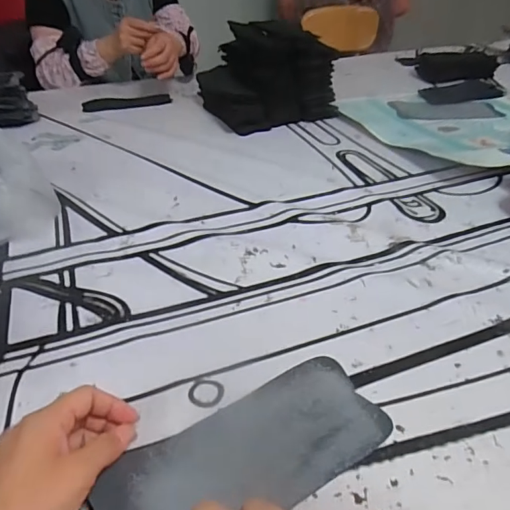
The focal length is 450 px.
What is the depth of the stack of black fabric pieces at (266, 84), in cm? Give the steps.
Edge pixels: (196, 77), (332, 77)
Real size: about 28.1 cm
Apparent size = 332 - 196 = 136 px
Distance from the camera = focal length * real size / apparent size = 450 * 28.1 / 136 = 93.0 cm
